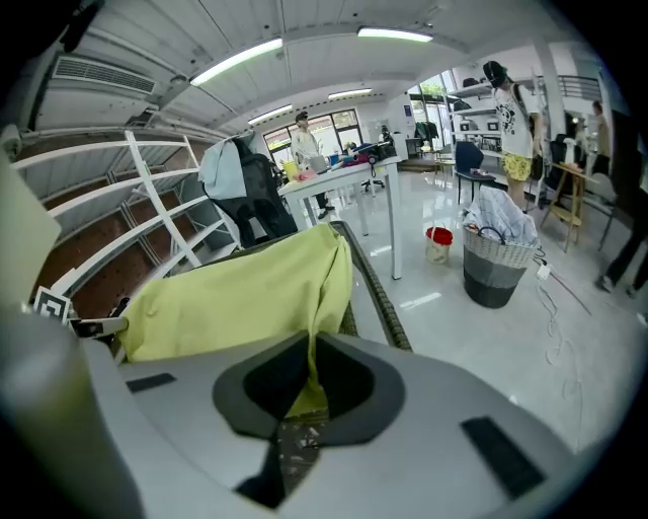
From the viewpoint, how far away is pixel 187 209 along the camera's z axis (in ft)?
6.32

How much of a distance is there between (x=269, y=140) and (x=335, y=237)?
5.49 metres

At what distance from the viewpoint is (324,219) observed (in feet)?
7.80

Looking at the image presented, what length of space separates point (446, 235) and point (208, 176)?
1575 mm

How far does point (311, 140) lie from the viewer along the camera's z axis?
2051mm

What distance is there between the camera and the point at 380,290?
0.612 feet

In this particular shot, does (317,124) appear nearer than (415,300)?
No

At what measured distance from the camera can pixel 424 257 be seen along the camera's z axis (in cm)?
104.5

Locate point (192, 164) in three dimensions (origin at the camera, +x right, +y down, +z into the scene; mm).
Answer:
(-1735, -1347, 1611)

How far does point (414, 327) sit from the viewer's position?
0.68 meters

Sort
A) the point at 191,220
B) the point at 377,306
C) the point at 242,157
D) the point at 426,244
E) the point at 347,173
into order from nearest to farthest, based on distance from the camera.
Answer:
the point at 377,306 → the point at 347,173 → the point at 242,157 → the point at 426,244 → the point at 191,220

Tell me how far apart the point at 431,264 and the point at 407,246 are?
0.29 metres

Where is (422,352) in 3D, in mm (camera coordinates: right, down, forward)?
(508, 438, 572)

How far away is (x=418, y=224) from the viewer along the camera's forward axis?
1.44 metres

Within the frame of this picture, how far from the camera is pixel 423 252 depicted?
3.565 feet

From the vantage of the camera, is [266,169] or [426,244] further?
[426,244]

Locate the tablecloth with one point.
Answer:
(234,295)

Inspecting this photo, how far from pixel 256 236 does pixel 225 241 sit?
165.3 centimetres
